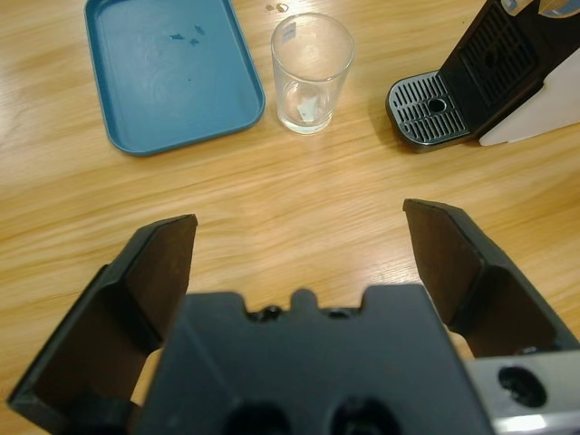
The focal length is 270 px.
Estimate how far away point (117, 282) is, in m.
0.072
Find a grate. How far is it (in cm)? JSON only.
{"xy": [498, 58], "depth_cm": 23.2}
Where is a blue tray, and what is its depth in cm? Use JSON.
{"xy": [178, 82], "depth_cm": 30.5}
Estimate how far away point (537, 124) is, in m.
0.289
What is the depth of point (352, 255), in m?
0.279
